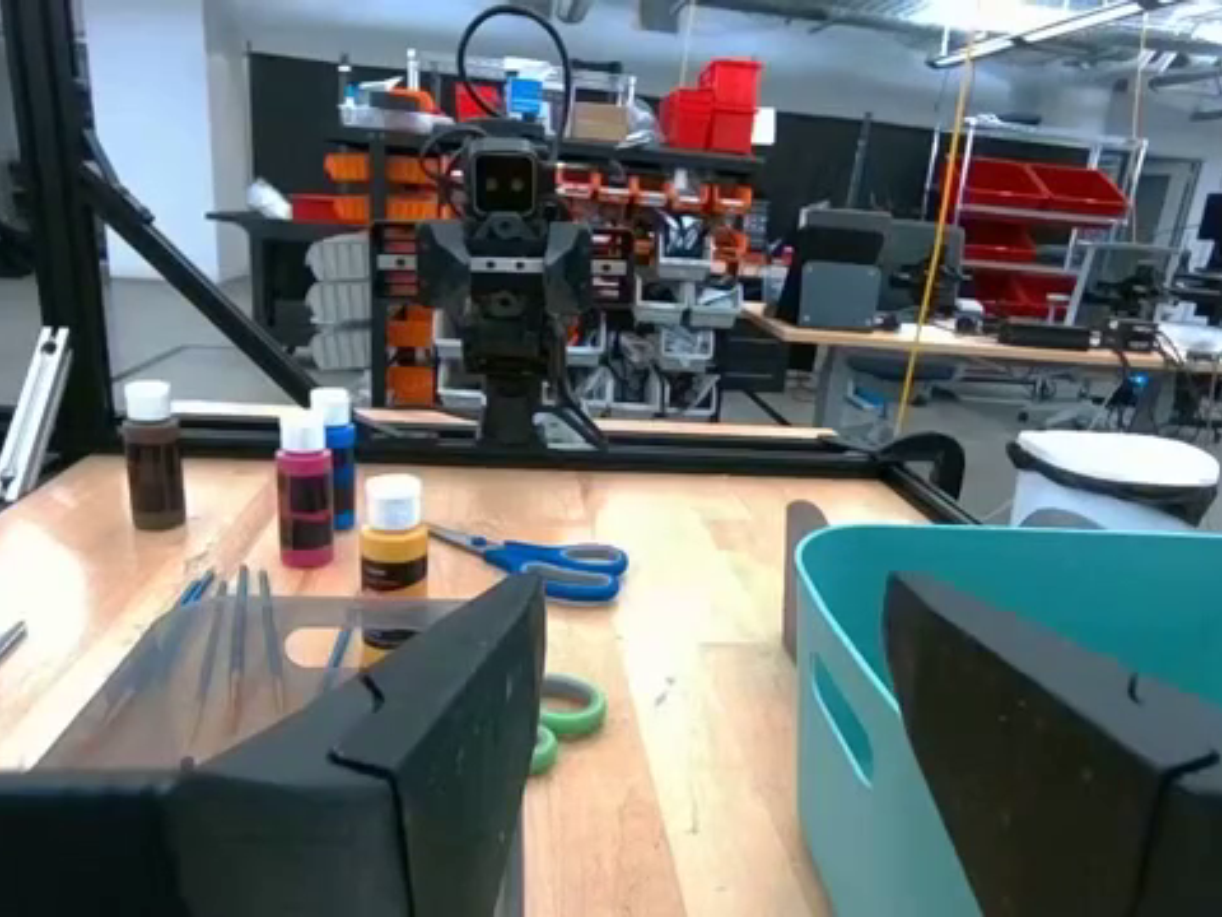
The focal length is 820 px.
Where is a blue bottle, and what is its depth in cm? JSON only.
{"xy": [332, 398], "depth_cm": 56.7}
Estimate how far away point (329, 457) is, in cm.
53.2
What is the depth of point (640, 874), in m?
0.311
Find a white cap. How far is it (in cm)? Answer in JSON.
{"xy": [393, 487], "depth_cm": 42.8}
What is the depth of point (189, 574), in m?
0.510
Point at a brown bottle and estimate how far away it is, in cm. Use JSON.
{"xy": [151, 431], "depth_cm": 54.4}
